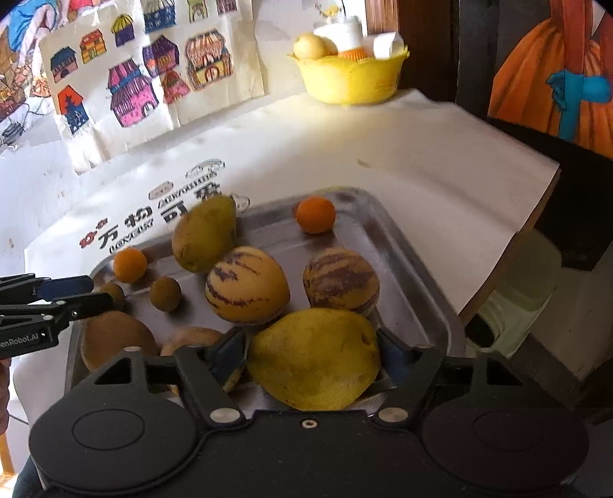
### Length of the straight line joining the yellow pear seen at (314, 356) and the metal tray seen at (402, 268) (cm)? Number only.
11.9

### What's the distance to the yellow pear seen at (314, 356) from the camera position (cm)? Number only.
10.9

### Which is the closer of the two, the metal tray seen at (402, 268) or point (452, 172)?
metal tray seen at (402, 268)

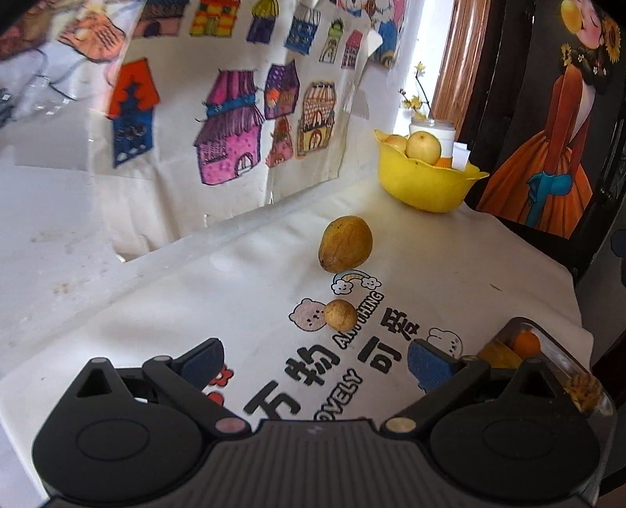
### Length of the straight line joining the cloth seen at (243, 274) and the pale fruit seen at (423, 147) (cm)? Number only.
31.2

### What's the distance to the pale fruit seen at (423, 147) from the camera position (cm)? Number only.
37.9

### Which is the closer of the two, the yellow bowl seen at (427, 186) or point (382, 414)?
point (382, 414)

